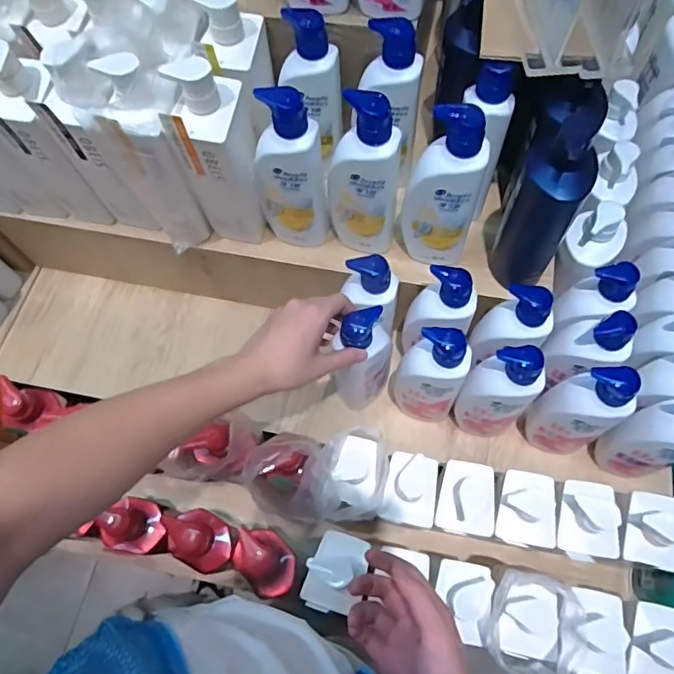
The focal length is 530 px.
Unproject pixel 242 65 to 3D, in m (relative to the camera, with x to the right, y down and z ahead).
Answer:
(-0.104, -0.298, 0.580)

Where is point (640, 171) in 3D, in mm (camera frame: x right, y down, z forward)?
(435, -237, 756)

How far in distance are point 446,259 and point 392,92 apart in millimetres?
207

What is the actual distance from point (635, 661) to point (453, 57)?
27.65 inches

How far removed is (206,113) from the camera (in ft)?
1.790

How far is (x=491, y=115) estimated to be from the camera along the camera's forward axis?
1.836ft

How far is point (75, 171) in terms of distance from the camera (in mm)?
638

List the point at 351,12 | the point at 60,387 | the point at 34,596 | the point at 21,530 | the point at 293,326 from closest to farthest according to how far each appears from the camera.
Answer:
the point at 21,530
the point at 293,326
the point at 351,12
the point at 60,387
the point at 34,596

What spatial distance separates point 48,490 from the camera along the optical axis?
0.365 meters

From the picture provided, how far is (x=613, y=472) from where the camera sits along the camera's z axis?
687mm

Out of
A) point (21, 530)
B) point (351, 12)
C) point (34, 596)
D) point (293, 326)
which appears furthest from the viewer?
point (34, 596)

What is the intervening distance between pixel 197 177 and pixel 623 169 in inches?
20.29

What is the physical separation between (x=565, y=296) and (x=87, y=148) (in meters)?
0.593

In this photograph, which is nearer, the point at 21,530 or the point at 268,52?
the point at 21,530

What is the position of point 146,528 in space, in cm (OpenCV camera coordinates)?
(-23.0, 23.1, 63.8)

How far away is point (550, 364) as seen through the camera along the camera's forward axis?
2.140 feet

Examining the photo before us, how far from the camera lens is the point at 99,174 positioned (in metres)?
0.636

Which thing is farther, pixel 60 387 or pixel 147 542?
pixel 60 387

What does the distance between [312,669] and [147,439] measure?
0.217m

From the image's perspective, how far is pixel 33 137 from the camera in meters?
0.587

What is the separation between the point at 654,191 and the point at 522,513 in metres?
0.469

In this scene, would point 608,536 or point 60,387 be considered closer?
point 608,536

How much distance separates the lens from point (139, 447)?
1.356 ft
